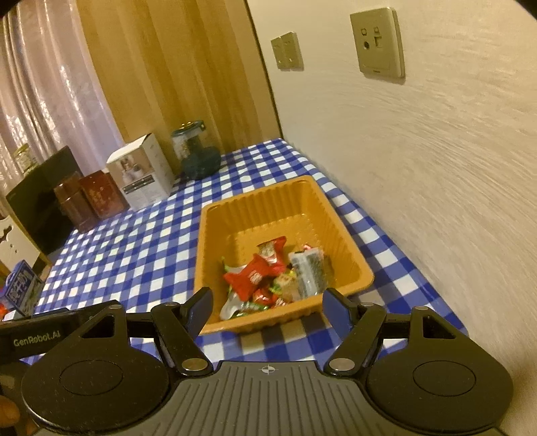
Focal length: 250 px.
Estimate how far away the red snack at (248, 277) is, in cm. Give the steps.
Physical size ≈ 6.4 cm
Edge pixels: (232, 289), (267, 263)
Size in pixels = sqrt((267 - 232)^2 + (289 - 263)^2) = 44 px
Depth = focal length * physical size / size in pixels = 250 * 6.4 / 44 = 36.4 cm
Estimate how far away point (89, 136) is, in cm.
130.3
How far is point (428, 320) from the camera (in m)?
0.07
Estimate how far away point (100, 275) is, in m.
0.51
